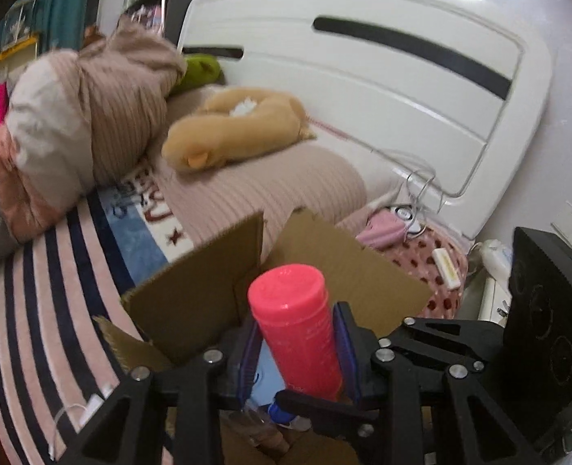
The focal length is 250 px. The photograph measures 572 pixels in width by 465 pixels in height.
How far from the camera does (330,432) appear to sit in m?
0.086

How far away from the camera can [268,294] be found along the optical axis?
0.095m

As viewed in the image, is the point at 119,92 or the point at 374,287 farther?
the point at 119,92

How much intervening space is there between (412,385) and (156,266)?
0.383m

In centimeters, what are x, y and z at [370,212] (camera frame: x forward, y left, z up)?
(43.4, -15.3, 3.6)

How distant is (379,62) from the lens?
45.8cm

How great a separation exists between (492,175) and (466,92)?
0.187m

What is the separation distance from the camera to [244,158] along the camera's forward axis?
442 mm

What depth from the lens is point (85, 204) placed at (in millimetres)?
433

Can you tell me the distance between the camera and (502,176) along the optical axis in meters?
0.368

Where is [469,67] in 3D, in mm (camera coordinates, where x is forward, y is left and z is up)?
(327, -375, 355)

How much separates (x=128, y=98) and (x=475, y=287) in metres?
0.945

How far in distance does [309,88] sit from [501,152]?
51.5cm

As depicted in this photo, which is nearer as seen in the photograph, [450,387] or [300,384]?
[450,387]

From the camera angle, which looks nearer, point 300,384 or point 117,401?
point 117,401

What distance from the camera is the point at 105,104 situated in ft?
1.109

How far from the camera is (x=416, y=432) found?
0.040 m

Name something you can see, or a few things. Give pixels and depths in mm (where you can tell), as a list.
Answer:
- headboard [381,70]: 466 mm
- pink bottle [295,330]: 87 mm
- cardboard box [203,294]: 195 mm
- striped bed cover [35,294]
